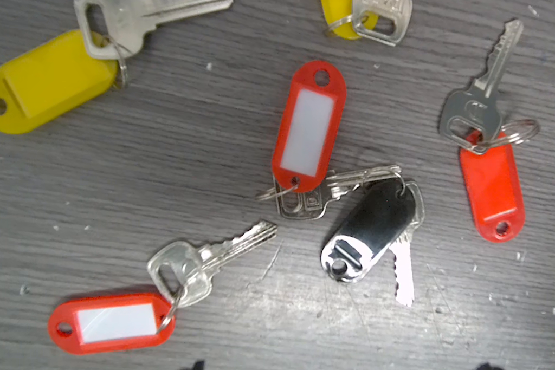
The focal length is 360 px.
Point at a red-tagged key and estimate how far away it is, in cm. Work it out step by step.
Pixel: (309, 124)
Opposite edges: (281, 119), (336, 133)
Apparent size = √((336 - 281)² + (133 - 119)²) = 57 px
True size ≈ 2.1 cm
Distance from the camera = focal length × true size / apparent size = 360 × 2.1 / 57 = 13.3 cm
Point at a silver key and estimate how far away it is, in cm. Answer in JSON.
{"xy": [133, 13], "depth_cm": 12.9}
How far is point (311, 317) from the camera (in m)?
0.160
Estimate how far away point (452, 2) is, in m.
0.145
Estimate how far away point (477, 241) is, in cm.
16.4
